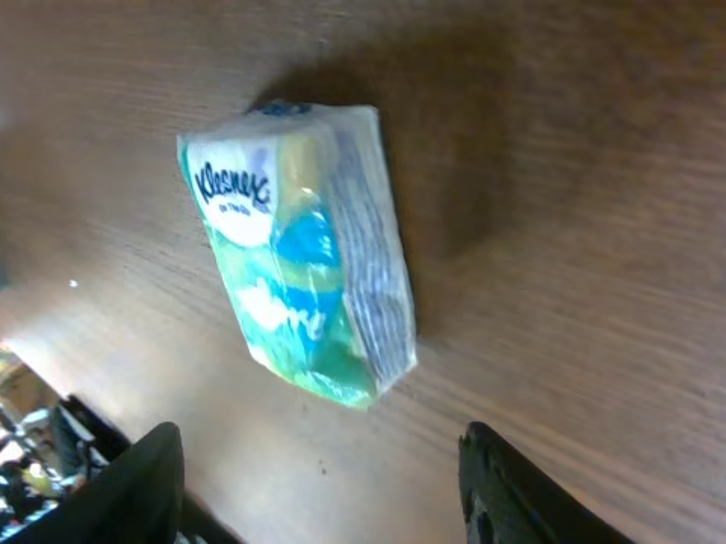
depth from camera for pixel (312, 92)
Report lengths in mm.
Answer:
Approx. 123 mm.
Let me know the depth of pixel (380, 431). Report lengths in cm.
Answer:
Approx. 18.9 cm.
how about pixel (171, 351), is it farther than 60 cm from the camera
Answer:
No.
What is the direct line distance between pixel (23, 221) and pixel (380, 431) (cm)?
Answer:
Approx. 30.9 cm.
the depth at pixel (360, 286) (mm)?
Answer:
Approx. 116 mm.
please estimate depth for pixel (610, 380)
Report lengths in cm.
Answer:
Approx. 11.8 cm.
